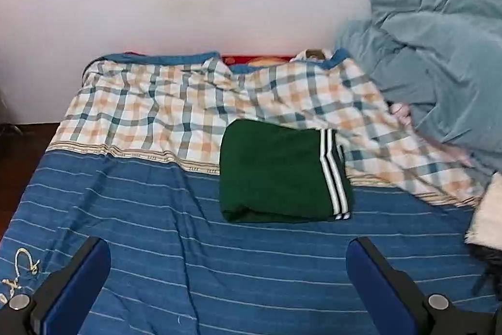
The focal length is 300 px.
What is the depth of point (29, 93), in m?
1.37
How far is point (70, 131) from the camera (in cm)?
87.4
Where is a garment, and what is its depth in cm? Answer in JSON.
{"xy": [279, 174], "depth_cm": 70.2}
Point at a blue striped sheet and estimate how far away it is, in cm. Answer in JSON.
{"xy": [244, 329], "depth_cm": 49.8}
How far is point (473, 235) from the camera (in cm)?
51.3
